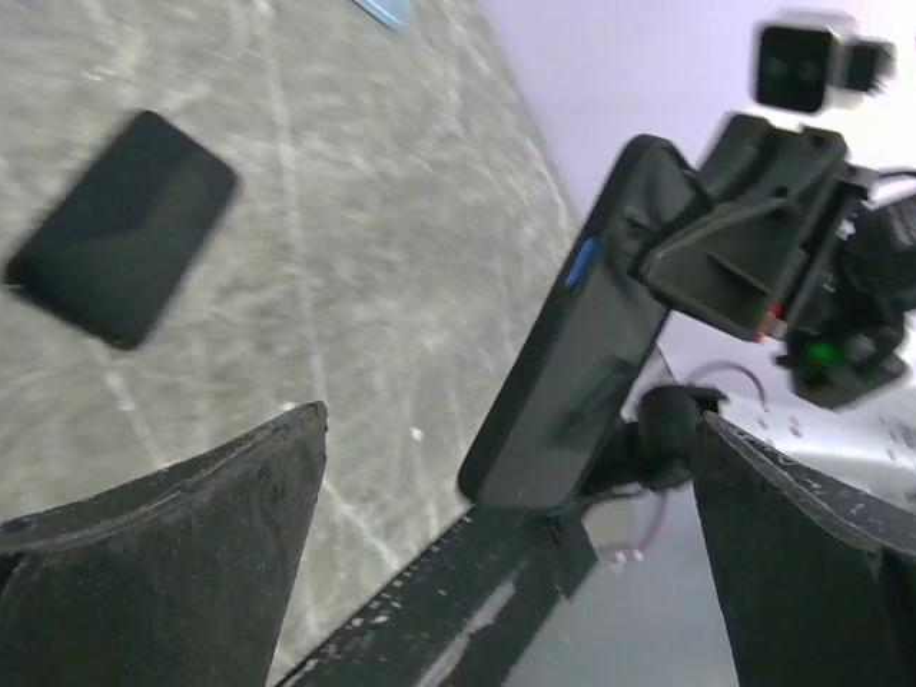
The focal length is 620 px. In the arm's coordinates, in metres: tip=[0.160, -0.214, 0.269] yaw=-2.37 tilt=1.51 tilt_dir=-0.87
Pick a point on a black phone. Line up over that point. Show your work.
Black phone: pixel (99, 265)
Where the gripper would land: (96, 575)
Error right in the picture ≈ -0.057 m
Error up in the picture ≈ 0.148 m
Picture right, in the arm's axes = (cos(yaw), sin(yaw)) = (cos(-2.37), sin(-2.37)) = (-0.717, -0.697)
Picture up, in the arm's axes = (-sin(yaw), cos(yaw)) = (0.697, -0.717)
Move = error right * picture right + error up * picture up = -0.057 * (-0.717, -0.697) + 0.148 * (0.697, -0.717) = (0.144, -0.066) m
New position = tip + move = (0.160, -0.214) + (0.144, -0.066) = (0.304, -0.280) m
Length of the move = sqrt(0.144^2 + (-0.066)^2) = 0.158 m
Already lined up (within 0.02 m)? 0.158 >= 0.02, so no
